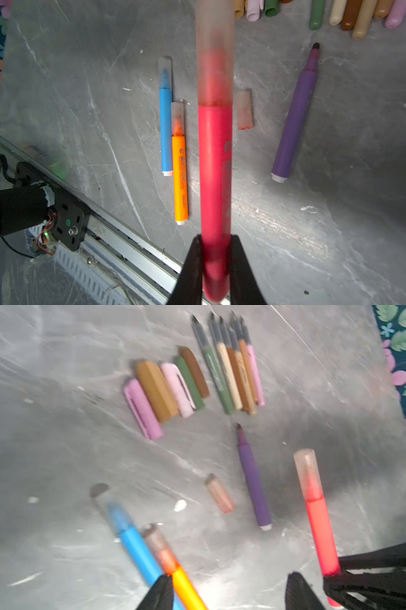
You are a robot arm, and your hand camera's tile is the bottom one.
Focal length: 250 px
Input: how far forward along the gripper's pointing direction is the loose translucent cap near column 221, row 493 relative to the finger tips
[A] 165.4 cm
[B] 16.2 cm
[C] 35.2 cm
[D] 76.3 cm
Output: B
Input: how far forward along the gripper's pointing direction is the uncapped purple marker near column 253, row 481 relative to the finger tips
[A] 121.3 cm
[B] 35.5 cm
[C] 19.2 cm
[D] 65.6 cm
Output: C
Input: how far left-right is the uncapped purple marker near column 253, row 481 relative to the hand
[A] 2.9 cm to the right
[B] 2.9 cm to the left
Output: A
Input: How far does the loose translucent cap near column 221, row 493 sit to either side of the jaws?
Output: 0.9 cm to the left
